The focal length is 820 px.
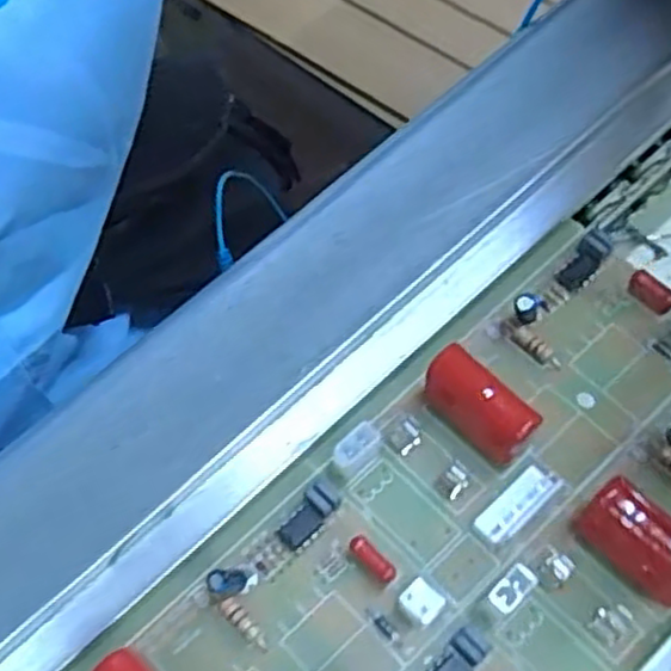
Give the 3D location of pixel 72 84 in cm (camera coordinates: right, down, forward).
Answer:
(-6.5, -6.0, 20.3)

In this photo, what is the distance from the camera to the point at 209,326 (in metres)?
0.19

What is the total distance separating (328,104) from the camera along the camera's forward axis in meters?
0.56

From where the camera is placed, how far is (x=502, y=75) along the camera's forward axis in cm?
23.6

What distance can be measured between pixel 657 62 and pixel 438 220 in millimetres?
75

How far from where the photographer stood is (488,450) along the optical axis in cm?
18.7

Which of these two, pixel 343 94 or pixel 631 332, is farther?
pixel 343 94

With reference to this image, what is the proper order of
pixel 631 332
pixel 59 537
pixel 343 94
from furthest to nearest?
pixel 343 94
pixel 631 332
pixel 59 537

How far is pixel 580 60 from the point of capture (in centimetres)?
23.7

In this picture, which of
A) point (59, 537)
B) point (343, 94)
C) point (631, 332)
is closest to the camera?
point (59, 537)

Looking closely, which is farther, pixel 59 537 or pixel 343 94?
pixel 343 94

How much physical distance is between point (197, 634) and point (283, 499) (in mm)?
36

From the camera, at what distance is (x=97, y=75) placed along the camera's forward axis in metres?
0.21

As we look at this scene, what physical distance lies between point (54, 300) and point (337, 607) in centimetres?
12.8

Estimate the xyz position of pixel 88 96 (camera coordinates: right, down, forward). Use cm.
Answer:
(-6.2, -5.8, 20.7)

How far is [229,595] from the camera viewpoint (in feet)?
0.56

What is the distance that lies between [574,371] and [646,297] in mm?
26

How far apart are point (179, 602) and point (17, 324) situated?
0.337ft

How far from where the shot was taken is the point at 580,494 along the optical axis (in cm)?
18.5

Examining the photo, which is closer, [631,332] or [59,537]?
[59,537]

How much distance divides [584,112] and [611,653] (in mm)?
136

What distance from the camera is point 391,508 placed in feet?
0.60

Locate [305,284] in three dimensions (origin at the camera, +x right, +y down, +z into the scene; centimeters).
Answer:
(-0.8, -1.1, 19.8)
